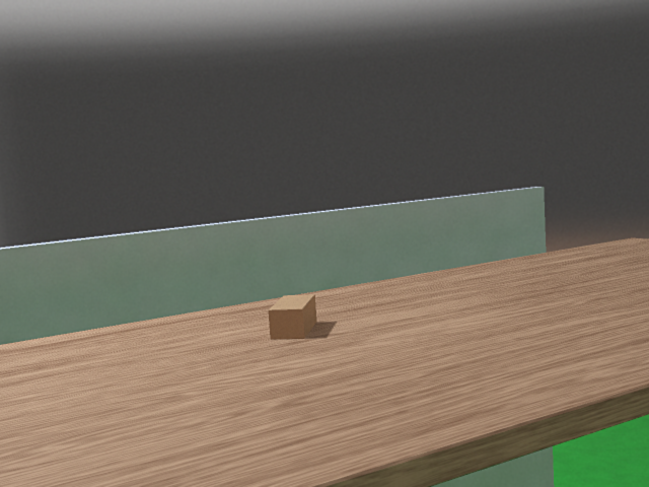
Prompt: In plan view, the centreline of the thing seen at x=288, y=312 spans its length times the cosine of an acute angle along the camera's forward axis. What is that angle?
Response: 9°.

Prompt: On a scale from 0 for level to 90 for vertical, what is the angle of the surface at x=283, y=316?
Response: 90°.

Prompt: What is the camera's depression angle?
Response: 7°.

